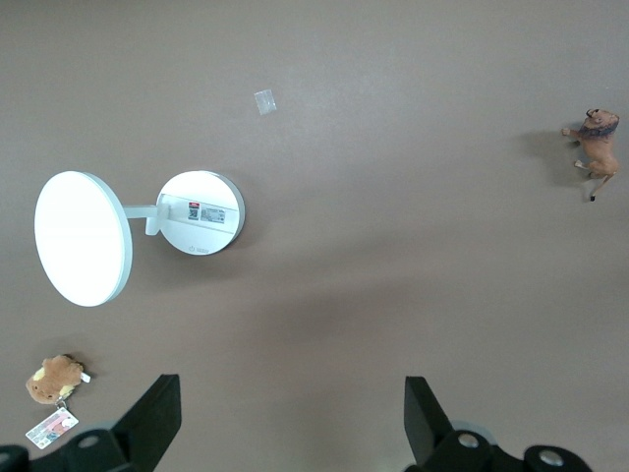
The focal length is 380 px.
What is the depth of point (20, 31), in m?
0.520
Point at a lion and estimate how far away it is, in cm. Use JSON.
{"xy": [595, 135], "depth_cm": 48.5}
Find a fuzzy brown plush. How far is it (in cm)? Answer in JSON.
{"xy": [53, 383], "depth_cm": 58.3}
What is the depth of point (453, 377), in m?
0.599
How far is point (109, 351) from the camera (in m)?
0.608
